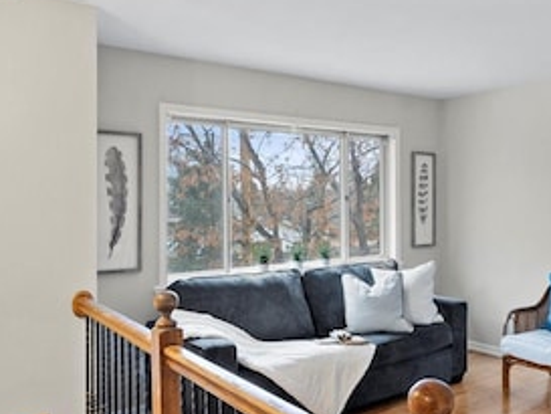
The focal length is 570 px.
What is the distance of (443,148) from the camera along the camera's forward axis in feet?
18.4

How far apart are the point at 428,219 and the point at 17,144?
3.69 metres

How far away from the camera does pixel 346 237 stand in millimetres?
5146

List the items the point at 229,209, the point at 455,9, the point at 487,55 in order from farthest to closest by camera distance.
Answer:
the point at 229,209 → the point at 487,55 → the point at 455,9

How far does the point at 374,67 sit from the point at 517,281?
7.42ft

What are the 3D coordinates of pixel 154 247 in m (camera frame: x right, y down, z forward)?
(-0.78, 0.29, 4.15)

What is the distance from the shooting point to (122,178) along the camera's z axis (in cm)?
406

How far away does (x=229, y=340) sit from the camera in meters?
3.37

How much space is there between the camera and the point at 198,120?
4.47 metres

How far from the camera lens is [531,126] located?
15.4 feet

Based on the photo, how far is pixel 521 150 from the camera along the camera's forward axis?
478cm

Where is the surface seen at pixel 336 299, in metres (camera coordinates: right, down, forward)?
(0.49, 0.73, 4.47)

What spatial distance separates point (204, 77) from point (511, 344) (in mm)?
2982

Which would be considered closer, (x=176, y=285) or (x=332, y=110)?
(x=176, y=285)

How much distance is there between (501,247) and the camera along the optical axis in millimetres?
4972

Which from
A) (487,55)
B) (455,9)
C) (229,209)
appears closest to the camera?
(455,9)

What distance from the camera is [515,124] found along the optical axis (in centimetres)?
484

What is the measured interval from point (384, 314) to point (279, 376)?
1227 mm

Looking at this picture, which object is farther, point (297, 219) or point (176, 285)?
point (297, 219)

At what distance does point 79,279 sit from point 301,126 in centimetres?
231

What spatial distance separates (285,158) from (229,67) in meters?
0.83

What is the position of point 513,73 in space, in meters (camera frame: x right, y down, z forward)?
(1.91, -1.07, 4.38)

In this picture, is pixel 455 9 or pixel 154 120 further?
pixel 154 120
